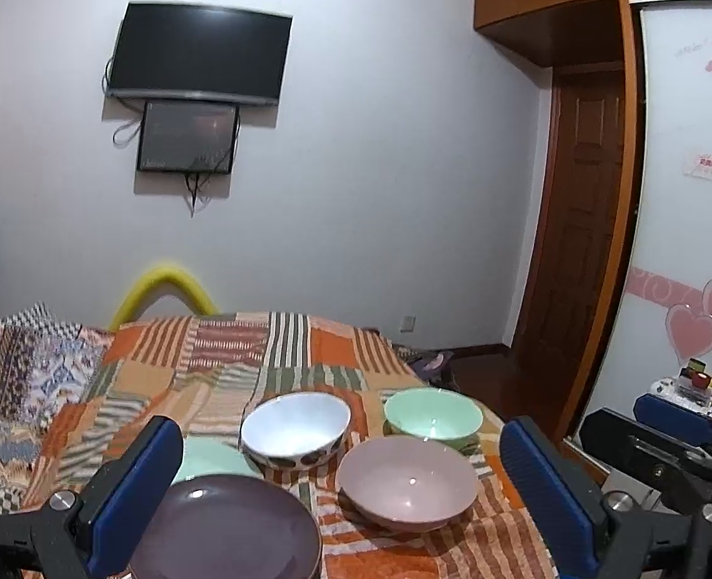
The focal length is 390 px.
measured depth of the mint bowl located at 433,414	57 cm
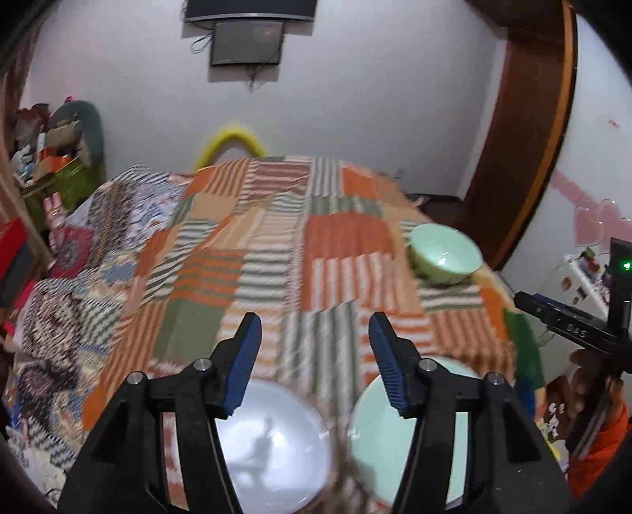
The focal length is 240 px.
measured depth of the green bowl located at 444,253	44 cm
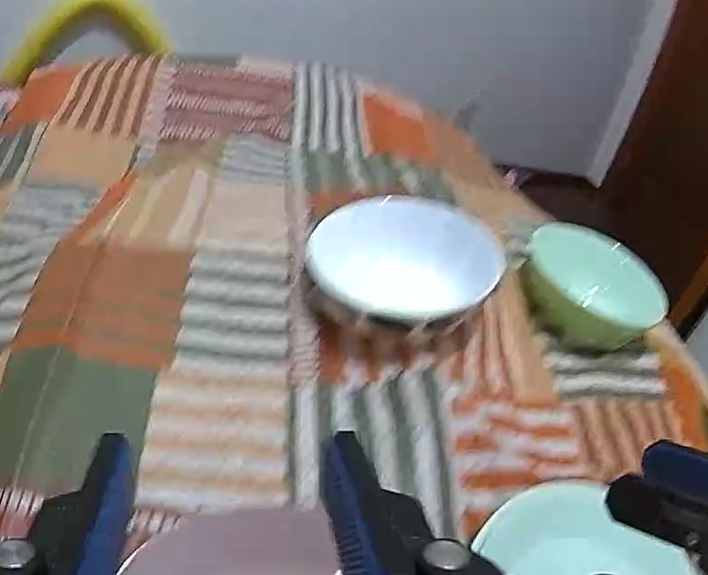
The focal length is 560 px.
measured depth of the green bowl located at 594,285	52 cm
